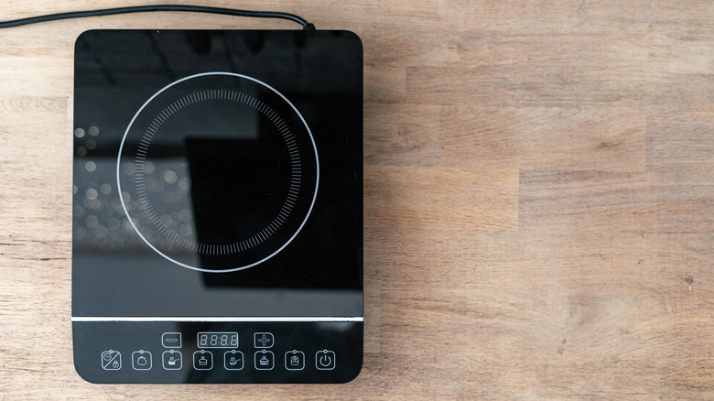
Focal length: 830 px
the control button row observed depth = 81.1 centimeters
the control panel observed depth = 81.1 centimeters
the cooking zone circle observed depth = 82.0 centimeters
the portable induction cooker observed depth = 81.9 centimeters
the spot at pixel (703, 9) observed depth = 86.0 centimeters
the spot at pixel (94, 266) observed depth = 81.2 centimeters
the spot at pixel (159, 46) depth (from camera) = 82.2 centimeters
